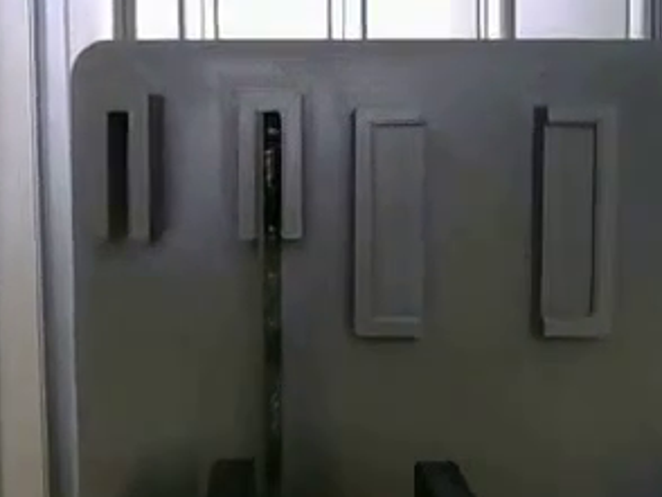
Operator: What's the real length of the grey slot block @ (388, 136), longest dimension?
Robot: Maybe 5.6 centimetres.
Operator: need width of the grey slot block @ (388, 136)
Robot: Around 1.7 centimetres across.
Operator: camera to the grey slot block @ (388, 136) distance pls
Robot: That's 22.2 centimetres.
